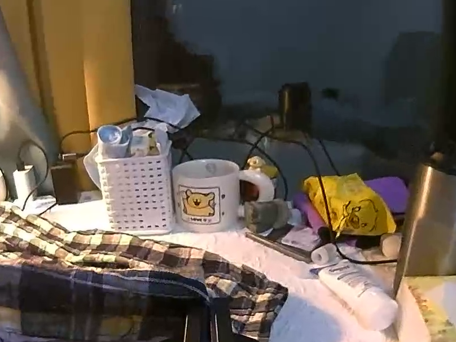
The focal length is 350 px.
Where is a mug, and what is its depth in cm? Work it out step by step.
Position in the image: (207, 184)
Opposite edges: (174, 195), (273, 195)
Size in the image = 273 - 174 = 99 px
Real size ≈ 13.9 cm
Distance = focal length · real size / size in the image = 350 · 13.9 / 99 = 49.1 cm
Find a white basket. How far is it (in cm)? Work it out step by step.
Position in the image: (135, 184)
Opposite edges: (102, 196), (171, 192)
Size in the image = √((171 - 102)² + (196 - 192)²) = 69 px
Real size ≈ 9.4 cm
Distance = focal length · real size / size in the image = 350 · 9.4 / 69 = 47.7 cm
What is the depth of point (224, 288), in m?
0.325
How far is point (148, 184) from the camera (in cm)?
45.2
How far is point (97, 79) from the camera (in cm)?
45.2
